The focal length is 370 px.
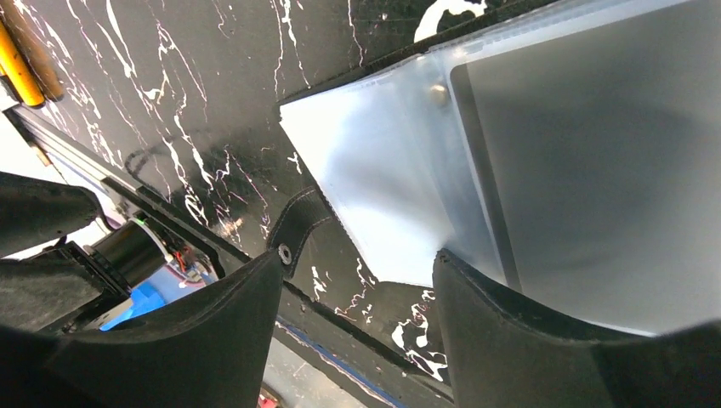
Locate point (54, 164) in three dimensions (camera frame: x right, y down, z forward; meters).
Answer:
(-0.483, -0.069, 0.574)

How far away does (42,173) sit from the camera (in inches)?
22.48

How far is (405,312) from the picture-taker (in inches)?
8.18

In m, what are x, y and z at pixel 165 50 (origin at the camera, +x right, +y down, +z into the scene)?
(-0.100, -0.081, 0.187)

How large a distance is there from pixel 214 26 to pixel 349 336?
227mm

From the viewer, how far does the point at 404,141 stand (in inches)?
4.81

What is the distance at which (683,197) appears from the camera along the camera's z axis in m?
0.083

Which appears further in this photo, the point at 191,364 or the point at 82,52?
the point at 82,52

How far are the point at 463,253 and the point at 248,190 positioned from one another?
145 millimetres

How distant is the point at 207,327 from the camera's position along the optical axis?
7.7 cm

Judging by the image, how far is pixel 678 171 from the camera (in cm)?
8.1

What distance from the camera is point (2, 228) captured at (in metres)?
0.112

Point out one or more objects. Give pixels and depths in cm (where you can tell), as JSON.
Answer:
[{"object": "snap", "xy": [286, 253]}, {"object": "darker rectangle", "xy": [595, 153], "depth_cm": 8.9}]

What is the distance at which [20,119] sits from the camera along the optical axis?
52.4 cm

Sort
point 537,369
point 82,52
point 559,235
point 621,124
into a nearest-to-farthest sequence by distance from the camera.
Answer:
point 537,369
point 621,124
point 559,235
point 82,52

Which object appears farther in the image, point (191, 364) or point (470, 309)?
point (470, 309)

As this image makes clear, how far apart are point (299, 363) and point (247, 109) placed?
0.326 metres

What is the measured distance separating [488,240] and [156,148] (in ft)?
0.835
